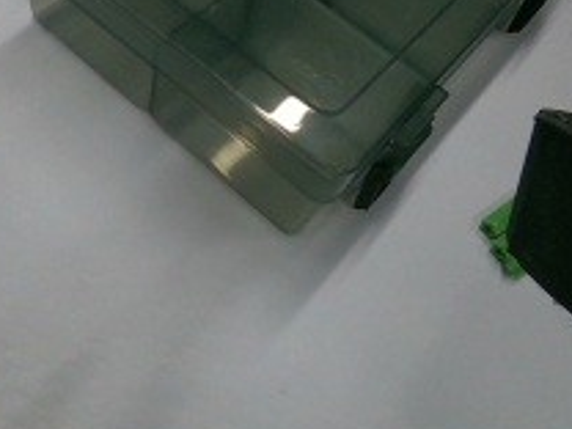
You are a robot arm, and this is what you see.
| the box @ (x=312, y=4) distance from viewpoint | 0.184 m |
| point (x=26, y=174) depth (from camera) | 0.178 m |
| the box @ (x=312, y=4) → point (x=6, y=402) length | 0.144 m |
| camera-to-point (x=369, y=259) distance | 0.197 m |
